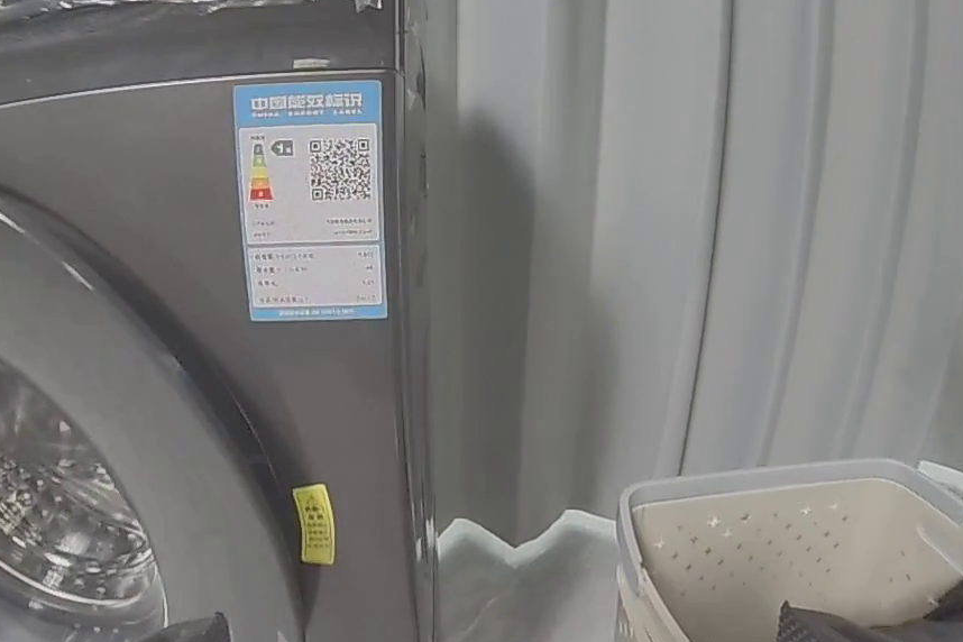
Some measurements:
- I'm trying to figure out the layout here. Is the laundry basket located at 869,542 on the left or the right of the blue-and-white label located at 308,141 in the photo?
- Right.
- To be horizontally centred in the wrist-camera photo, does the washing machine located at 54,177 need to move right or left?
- Right.
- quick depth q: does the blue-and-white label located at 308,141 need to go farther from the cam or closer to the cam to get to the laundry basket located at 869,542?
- Farther.
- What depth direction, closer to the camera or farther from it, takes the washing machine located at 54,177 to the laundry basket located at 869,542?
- Farther.
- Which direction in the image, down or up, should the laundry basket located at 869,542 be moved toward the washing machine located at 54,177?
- Up.
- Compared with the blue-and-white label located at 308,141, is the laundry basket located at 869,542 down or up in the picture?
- Down.
